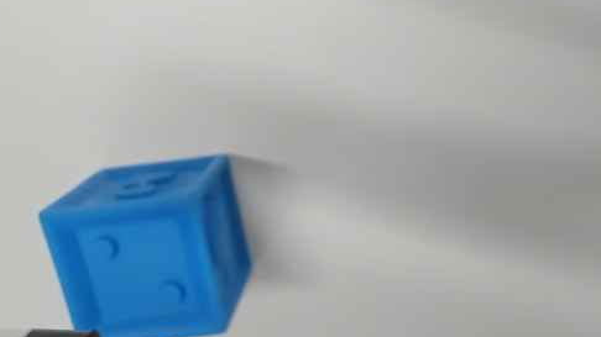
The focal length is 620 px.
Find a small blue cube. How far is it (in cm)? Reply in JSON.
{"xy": [149, 248], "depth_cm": 20.5}
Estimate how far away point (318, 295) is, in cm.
27.1
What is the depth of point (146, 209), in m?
0.202
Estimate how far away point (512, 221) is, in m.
0.260
